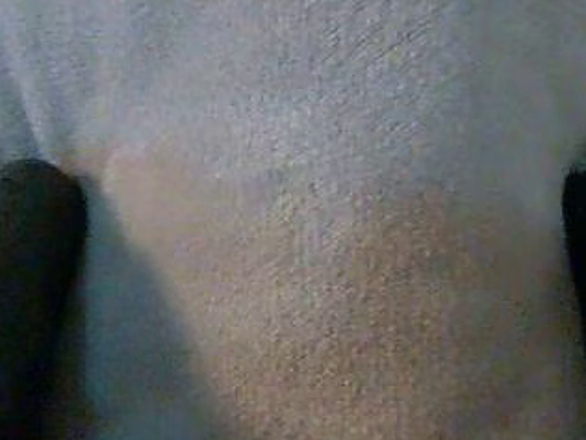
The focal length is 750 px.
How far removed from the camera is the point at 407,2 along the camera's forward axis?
6.9 centimetres

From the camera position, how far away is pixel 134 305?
0.077m

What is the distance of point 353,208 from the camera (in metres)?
0.070

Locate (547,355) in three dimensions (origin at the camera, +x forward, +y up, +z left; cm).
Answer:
(7.6, -1.3, -2.5)

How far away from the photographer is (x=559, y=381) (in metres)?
0.077

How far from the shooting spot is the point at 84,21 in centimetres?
8.7

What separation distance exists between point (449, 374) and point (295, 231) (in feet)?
0.061

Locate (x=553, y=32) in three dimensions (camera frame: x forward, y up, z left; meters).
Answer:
(0.075, 0.019, -0.026)

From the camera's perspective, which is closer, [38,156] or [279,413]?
[279,413]

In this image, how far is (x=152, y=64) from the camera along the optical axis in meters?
0.082

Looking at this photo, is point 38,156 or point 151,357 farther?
point 38,156

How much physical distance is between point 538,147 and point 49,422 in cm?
5.7

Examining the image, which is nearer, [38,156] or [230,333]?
[230,333]

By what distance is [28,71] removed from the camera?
9.5 cm

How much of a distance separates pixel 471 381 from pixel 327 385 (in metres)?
0.013

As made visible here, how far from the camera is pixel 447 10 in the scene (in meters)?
0.069

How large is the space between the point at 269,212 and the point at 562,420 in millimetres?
35

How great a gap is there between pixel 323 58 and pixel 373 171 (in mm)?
12

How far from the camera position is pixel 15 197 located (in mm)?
84

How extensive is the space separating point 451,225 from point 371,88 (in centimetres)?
1.5

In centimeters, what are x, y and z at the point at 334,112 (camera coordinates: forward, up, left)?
(7.1, 1.0, -0.4)
